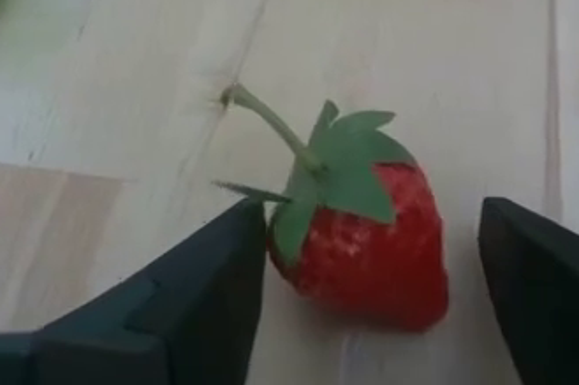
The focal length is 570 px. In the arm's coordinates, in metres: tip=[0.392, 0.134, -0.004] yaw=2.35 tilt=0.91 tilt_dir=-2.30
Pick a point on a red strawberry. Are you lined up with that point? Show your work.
Red strawberry: pixel (361, 239)
Where the gripper would land if lowered straight down: (374, 221)
Offset right in the image ~ -0.003 m
Offset up in the image ~ -0.008 m
Image right, in the arm's axes = (cos(yaw), sin(yaw)) = (cos(2.35), sin(2.35)) = (-0.703, 0.711)
Image up, in the arm's axes = (-sin(yaw), cos(yaw)) = (-0.711, -0.703)
Move = offset right * image right + offset up * image up = -0.003 * (-0.703, 0.711) + (-0.008) * (-0.711, -0.703) = (0.008, 0.003) m
Target = tip + move = (0.392, 0.134) + (0.008, 0.003) = (0.400, 0.137) m
Distance to move = sqrt(0.008**2 + 0.003**2) = 0.009 m
Lined up (within 0.02 m)? 0.009 < 0.02, so yes
